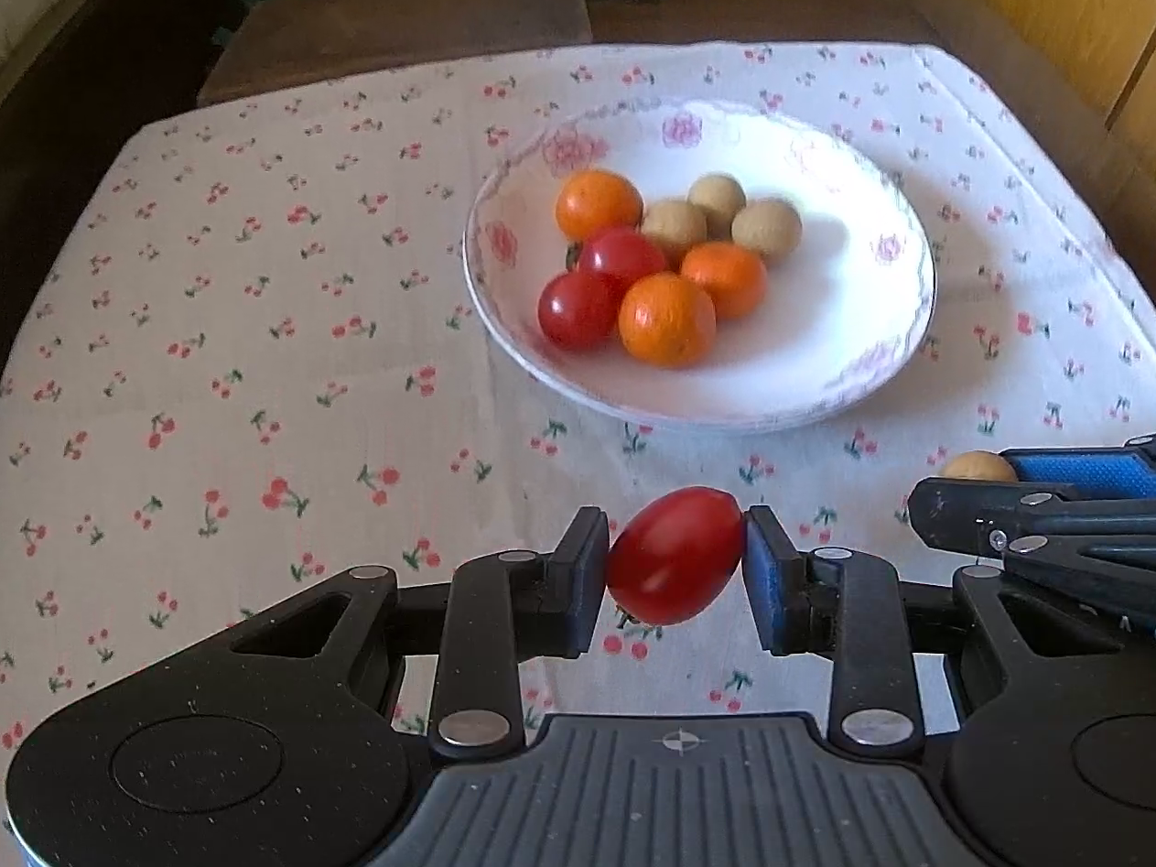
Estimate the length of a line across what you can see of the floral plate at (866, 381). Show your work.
Physical size ≈ 18.5 cm
Edges: (463, 257), (935, 272)
Size in pixels = √((935 - 463)² + (272 - 257)²) = 472 px
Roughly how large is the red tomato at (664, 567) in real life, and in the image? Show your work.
Physical size ≈ 3.5 cm
Edges: (625, 611), (731, 496)
Size in pixels = √((731 - 625)² + (611 - 496)²) = 156 px
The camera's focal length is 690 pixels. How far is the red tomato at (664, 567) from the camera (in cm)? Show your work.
Distance = focal length × physical size / size in pixels = 690 × 3.5 / 156 = 15.5 cm
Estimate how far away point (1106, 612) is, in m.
0.08
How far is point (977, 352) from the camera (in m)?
0.28
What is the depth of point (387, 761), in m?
0.05
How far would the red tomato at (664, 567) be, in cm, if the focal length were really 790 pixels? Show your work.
Distance = focal length × physical size / size in pixels = 790 × 3.5 / 156 = 17.7 cm
